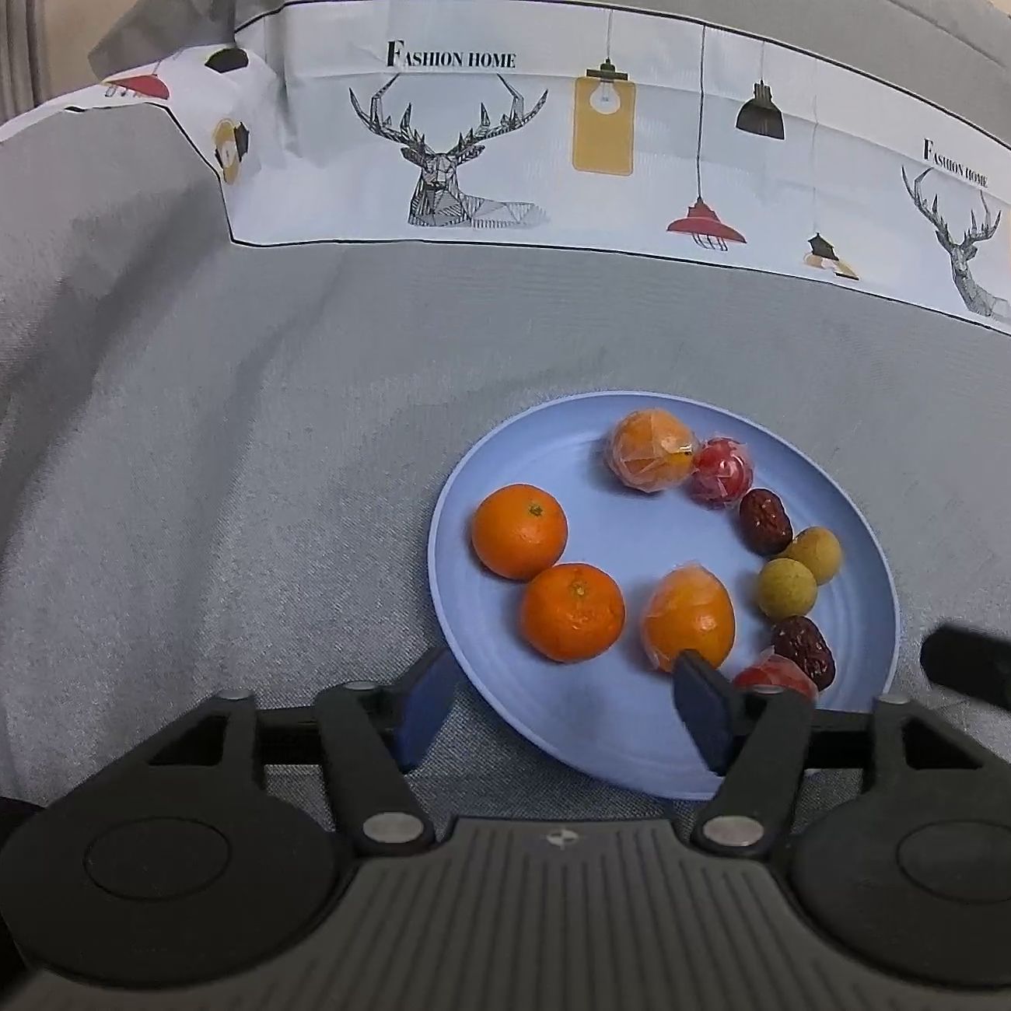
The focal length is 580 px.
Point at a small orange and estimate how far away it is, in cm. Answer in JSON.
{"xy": [573, 612], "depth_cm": 20.3}
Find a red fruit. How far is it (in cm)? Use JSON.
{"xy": [720, 479], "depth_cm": 27.0}
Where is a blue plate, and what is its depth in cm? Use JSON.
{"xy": [603, 714], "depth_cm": 20.6}
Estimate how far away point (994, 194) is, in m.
0.534
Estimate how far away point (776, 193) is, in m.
0.517
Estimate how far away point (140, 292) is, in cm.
26.9
